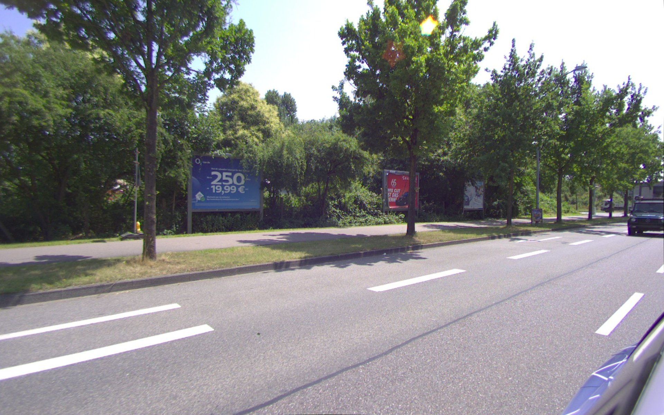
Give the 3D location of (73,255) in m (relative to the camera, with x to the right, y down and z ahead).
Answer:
(-6.23, 1.23, 8.41)

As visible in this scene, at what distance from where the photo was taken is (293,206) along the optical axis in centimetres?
2069

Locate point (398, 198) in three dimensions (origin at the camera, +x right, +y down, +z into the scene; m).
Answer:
(5.19, -0.37, 25.19)

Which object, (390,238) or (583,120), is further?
(583,120)

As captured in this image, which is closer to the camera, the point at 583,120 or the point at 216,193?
the point at 216,193

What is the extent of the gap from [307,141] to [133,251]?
40.0 ft

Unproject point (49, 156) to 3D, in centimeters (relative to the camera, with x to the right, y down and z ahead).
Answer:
(-1110, -179, 1369)

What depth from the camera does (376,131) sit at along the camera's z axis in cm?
1332

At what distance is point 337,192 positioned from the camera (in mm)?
23365

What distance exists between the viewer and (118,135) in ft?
41.9

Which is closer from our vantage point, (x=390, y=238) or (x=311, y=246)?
(x=311, y=246)

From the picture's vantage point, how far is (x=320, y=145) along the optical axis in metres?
19.4

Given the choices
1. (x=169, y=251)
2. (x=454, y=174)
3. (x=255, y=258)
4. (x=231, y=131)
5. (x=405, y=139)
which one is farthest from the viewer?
(x=454, y=174)

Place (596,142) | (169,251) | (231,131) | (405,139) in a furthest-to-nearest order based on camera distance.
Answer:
(596,142) > (231,131) > (405,139) > (169,251)

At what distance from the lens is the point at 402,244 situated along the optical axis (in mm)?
11541

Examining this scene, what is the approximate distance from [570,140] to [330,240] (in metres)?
24.2

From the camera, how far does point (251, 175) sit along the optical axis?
18.2 m

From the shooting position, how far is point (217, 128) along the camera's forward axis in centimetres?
1697

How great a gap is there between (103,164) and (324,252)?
931 cm

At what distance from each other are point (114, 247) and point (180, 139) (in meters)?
6.30

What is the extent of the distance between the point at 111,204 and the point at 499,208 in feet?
105

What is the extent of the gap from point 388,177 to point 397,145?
10.7 metres

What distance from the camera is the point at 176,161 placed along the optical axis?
49.1 feet
